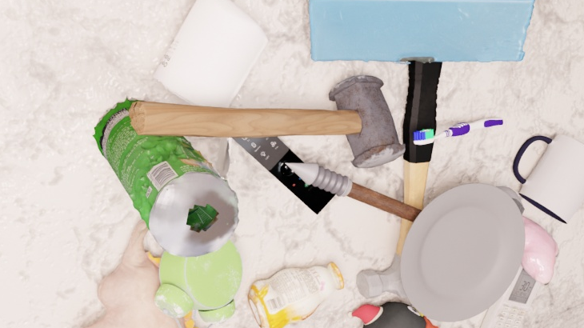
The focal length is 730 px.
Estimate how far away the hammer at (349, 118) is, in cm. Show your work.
Opposite edges: (131, 121), (394, 121)
Physical size across the line of sight ≈ 25.2 cm
Size in pixels = 394 - 131 = 263 px
Depth = focal length × physical size / size in pixels = 730 × 25.2 / 263 = 69.9 cm
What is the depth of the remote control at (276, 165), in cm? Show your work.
Opposite edges: (238, 137), (320, 211)
Physical size across the line of sight ≈ 12.4 cm
Size in pixels = √((320 - 238)² + (211 - 137)²) = 110 px
Depth = focal length × physical size / size in pixels = 730 × 12.4 / 110 = 82.3 cm
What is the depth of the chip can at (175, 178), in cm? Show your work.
Opposite edges: (110, 110), (220, 248)
Physical size across the line of sight ≈ 15.6 cm
Size in pixels = √((220 - 110)² + (248 - 110)²) = 176 px
Depth = focal length × physical size / size in pixels = 730 × 15.6 / 176 = 64.7 cm
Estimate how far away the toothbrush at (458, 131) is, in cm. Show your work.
Opposite edges: (412, 138), (504, 123)
Physical size across the line of sight ≈ 11.2 cm
Size in pixels = √((504 - 412)² + (138 - 123)²) = 93 px
Depth = focal length × physical size / size in pixels = 730 × 11.2 / 93 = 87.9 cm
